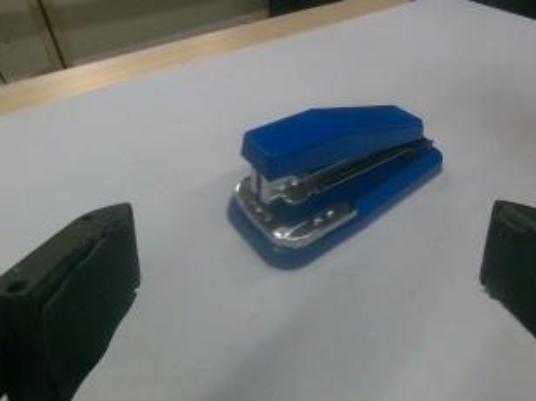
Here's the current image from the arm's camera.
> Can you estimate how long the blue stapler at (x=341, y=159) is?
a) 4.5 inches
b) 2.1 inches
a
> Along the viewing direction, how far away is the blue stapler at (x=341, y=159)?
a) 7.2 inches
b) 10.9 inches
a
